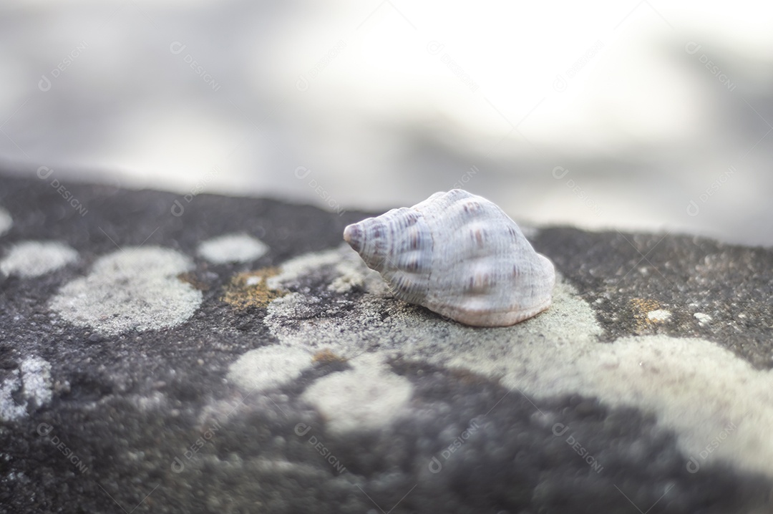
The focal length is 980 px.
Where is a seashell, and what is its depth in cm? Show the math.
Position in the image: (457, 259)
Edge pixels: (349, 225), (552, 290)
Size in the image = sqrt((552 - 349)^2 + (290 - 225)^2) = 213 px
Physical size ≈ 3.3 cm
Distance = focal length * physical size / size in the image = 980 * 3.3 / 213 = 15.2 cm
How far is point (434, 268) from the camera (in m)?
0.151
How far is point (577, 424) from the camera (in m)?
0.138
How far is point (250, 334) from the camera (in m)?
0.156
